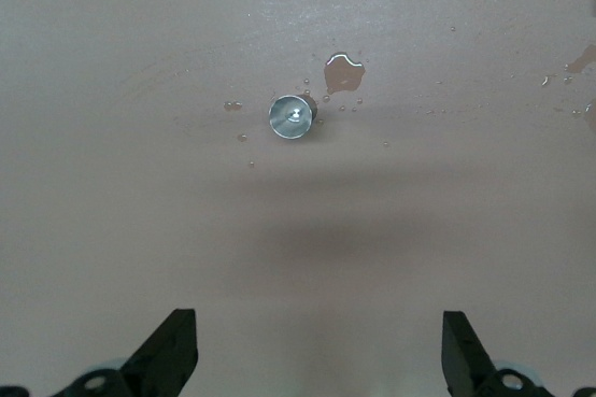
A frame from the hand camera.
1. Hey, is the small metal measuring cup at most 70 centimeters away from the gripper's fingertips if you measure in a straight line?
(A) Yes (B) No
A
2. Does forward motion of 61 centimeters put the gripper's fingertips on the far side of the point level with the little puddle?
(A) Yes (B) No
A
3. Up or down: which image direction moves the gripper away from the little puddle?
(A) down (B) up
A
